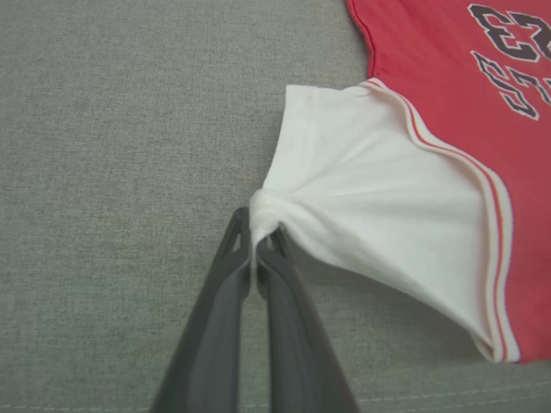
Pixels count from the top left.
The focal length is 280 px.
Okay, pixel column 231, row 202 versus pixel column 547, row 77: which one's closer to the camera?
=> Pixel column 231, row 202
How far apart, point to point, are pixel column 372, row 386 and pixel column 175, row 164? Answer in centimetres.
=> ~14.1 cm
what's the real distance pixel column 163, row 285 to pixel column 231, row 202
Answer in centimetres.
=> ~5.1 cm
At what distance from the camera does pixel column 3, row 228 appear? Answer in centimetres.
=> ~11.6 cm
